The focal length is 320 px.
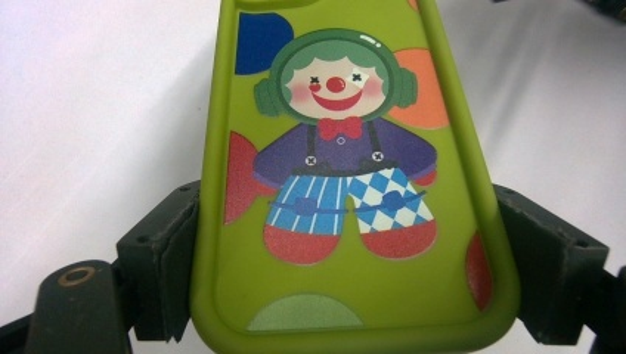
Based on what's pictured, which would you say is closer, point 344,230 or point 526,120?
point 344,230

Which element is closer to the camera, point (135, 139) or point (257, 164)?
point (257, 164)

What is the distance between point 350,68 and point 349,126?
0.77 inches

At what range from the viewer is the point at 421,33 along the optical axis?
98 millimetres

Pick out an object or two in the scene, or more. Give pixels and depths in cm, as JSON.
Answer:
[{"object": "clown", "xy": [335, 148], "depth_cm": 8.2}]

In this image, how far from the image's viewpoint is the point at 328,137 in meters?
0.08

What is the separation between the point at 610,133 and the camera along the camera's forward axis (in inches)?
8.09

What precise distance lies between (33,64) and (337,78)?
20.2cm

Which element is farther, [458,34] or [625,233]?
[458,34]

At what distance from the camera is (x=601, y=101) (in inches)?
8.37

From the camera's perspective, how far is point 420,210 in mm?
75

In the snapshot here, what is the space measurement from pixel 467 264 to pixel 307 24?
8.2 cm

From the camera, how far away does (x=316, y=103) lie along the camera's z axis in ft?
0.29

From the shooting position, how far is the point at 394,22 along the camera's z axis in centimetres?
10.1

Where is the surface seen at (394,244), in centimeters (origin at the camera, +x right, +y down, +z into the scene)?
(1.8, 1.5, 7.2)

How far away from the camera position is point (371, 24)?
100 millimetres

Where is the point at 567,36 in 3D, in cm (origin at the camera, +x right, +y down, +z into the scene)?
(18.2, -10.1, 22.7)

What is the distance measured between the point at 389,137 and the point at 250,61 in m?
0.05
